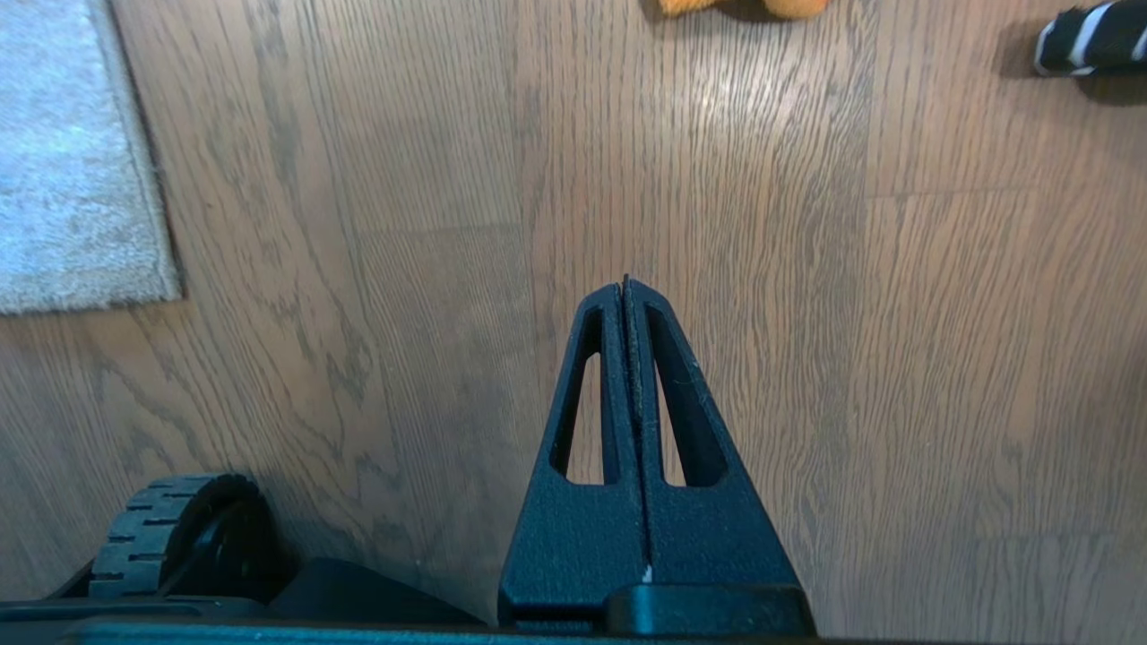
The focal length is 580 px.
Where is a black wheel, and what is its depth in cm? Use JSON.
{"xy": [173, 509], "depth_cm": 41.3}
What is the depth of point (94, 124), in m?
0.405
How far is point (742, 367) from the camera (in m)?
0.461
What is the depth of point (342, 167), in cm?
42.0
